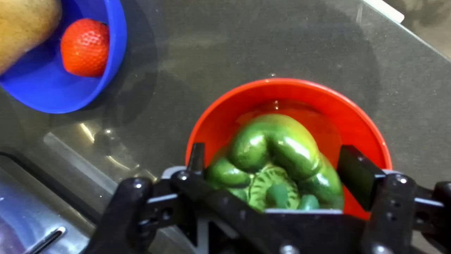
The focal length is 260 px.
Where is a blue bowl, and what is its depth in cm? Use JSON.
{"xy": [55, 92], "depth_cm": 23.6}
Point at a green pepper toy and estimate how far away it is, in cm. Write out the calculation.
Location: (273, 168)
Opposite edges: (210, 163), (328, 161)
Apparent size = √((328 − 210)² + (163 − 161)²) = 118 px
Actual size ≈ 6.6 cm
Distance = focal length × actual size ÷ apparent size = 260 × 6.6 ÷ 118 = 14.5 cm
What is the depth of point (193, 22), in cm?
20.7
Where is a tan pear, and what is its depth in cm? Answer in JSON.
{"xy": [30, 17], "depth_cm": 19.1}
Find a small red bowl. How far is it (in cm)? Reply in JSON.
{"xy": [339, 124], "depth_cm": 19.4}
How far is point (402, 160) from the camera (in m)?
0.198
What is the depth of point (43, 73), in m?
0.243
